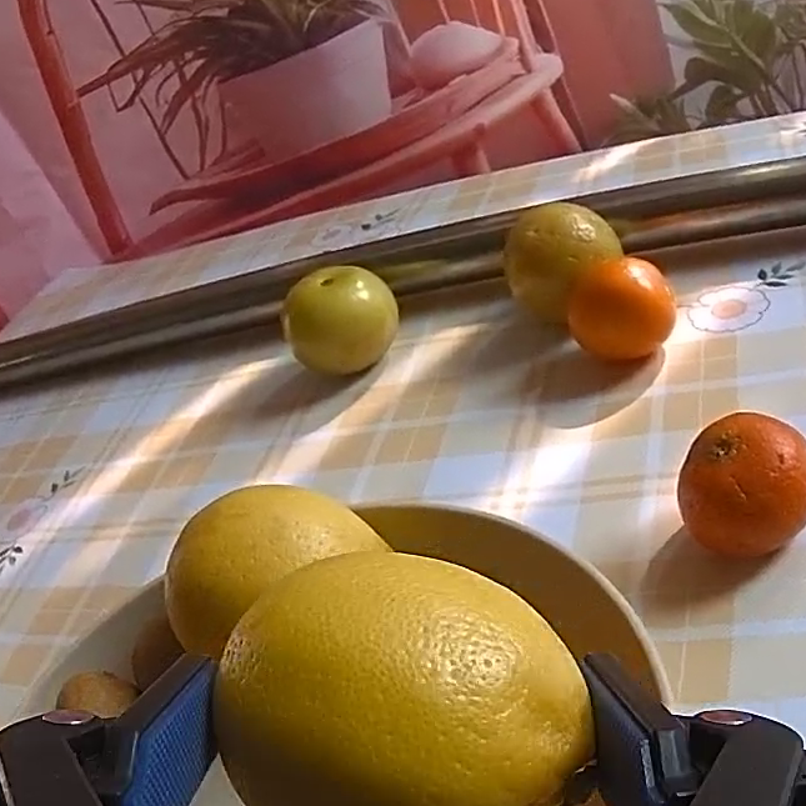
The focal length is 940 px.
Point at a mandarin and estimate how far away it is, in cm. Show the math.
Pixel: (750, 480)
Endpoints: (748, 412), (748, 556)
Span in the image = 556 - 412 = 144 px
Physical span ≈ 3.7 cm
Distance from the camera = focal length · physical span / span in the image = 940 · 3.7 / 144 = 24.2 cm
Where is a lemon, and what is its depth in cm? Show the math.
Pixel: (555, 238)
Endpoints: (516, 298), (592, 211)
Span in the image = √((592 - 516)² + (298 - 211)²) = 116 px
Physical span ≈ 4.4 cm
Distance from the camera = focal length · physical span / span in the image = 940 · 4.4 / 116 = 35.7 cm
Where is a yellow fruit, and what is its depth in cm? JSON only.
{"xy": [403, 724], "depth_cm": 11.7}
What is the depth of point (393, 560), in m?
0.138
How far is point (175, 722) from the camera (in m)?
0.115
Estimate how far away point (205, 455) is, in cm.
38.8
